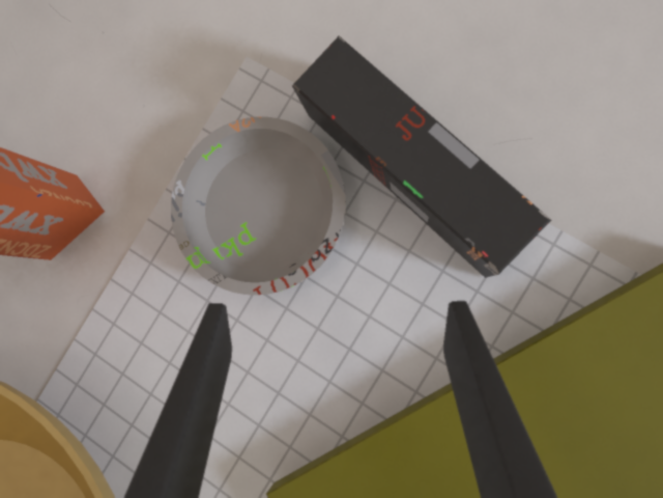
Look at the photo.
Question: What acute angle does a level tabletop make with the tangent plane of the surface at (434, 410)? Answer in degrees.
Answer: 0°

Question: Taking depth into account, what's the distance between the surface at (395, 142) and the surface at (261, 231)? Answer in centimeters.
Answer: 5.8 cm

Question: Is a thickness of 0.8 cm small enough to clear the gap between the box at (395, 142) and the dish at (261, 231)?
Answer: no

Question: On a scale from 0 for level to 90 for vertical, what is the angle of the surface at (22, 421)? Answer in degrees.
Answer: 43°

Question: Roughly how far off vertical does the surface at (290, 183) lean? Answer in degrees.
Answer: 90°

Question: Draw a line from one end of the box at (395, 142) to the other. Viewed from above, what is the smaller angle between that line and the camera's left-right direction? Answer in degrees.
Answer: 44°

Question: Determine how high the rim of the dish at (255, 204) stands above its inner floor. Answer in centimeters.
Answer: 0.9 cm

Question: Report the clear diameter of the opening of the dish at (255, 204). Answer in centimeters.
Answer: 5.1 cm

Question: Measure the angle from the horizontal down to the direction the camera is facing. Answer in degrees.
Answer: 80°

